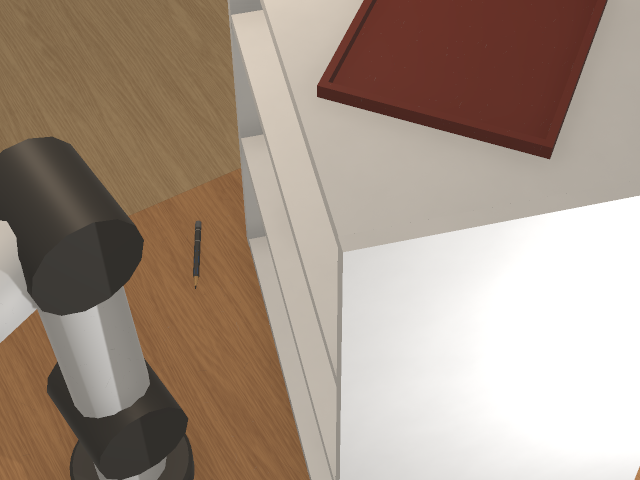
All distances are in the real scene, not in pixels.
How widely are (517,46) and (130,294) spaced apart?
28.87 inches

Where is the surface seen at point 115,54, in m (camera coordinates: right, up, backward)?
(-0.451, 0.409, -2.765)

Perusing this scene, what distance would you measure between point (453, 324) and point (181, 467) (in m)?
0.51

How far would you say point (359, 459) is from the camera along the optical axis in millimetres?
1123

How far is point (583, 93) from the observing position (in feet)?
3.22

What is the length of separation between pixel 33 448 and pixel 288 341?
1.061 feet

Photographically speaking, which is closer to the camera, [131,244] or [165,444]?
[131,244]

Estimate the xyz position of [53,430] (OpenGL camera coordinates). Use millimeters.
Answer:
(-311, -222, -1460)

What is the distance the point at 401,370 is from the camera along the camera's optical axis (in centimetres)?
102.3

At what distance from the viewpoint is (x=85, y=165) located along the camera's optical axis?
1.07 metres

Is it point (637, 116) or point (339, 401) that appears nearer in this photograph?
point (637, 116)

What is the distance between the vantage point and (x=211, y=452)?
4.728ft

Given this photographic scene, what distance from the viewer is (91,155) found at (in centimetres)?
257.6

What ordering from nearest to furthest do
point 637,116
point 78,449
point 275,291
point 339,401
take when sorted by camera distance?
point 637,116
point 339,401
point 78,449
point 275,291

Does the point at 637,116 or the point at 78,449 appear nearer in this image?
the point at 637,116

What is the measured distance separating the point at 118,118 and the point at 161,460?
4.700 feet

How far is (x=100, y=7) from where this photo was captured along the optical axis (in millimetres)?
2863

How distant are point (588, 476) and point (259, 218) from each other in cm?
54.7

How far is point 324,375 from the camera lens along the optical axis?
126.5cm

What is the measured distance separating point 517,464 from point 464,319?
0.28 meters

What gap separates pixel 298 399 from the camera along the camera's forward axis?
1.47 m

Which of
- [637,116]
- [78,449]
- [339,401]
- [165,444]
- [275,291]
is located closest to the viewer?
[637,116]

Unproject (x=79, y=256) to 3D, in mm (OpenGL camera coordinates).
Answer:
(-195, -13, -1017)
